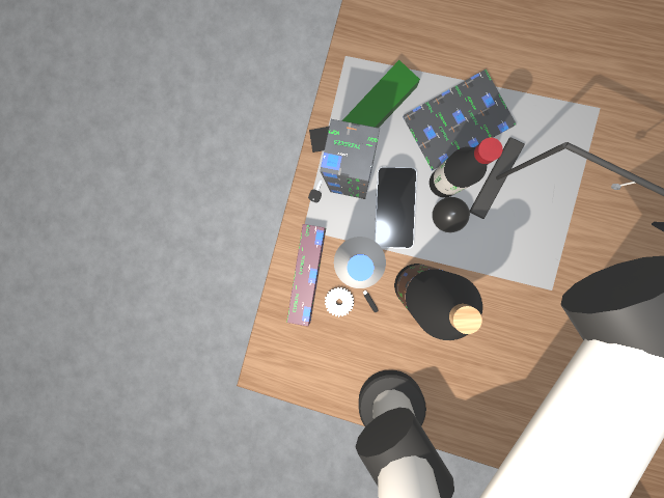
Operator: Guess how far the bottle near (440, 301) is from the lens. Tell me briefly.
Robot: The distance from the camera to the bottle near (440, 301) is 40.4 cm.
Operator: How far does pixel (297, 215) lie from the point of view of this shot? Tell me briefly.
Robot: The z-distance from the camera to pixel (297, 215) is 69.0 cm.
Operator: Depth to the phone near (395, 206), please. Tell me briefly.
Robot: In camera coordinates, the phone near (395, 206) has a depth of 66.7 cm.
